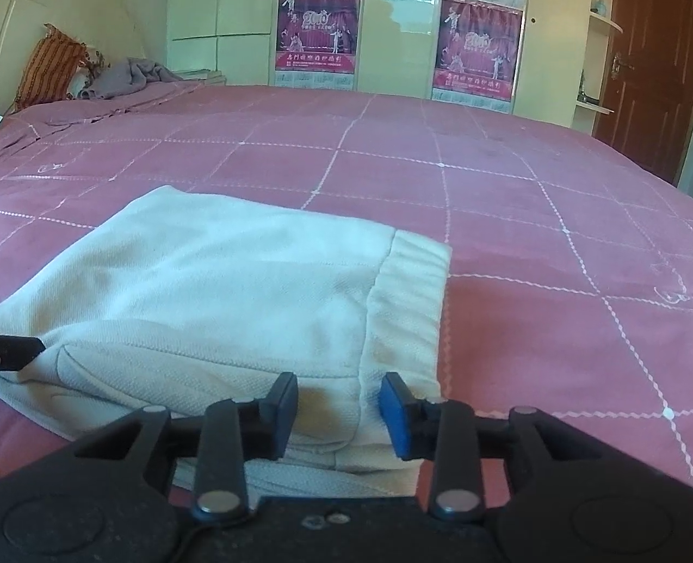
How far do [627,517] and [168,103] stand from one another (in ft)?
4.270

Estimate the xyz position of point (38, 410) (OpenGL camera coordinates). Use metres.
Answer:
(-0.142, -0.059, -0.140)

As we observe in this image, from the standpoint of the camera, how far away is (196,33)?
170.1cm

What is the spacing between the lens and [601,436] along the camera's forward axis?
180 mm

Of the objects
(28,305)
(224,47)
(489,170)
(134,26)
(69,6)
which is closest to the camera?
(28,305)

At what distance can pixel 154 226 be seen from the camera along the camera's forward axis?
0.857 feet

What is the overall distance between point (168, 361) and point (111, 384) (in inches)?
1.05

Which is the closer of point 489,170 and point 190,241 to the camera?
point 190,241

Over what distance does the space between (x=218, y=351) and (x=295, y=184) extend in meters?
0.346

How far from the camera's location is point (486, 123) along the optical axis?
0.948m

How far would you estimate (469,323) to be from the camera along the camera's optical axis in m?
0.270

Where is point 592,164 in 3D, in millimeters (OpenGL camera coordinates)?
(526, 253, -727)

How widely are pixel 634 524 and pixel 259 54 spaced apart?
83.29 inches

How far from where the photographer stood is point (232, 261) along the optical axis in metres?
0.216

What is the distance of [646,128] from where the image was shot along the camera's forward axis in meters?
2.017

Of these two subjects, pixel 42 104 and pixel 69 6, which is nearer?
pixel 42 104

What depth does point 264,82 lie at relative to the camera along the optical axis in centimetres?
181.9

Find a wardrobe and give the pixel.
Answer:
[404, 2]
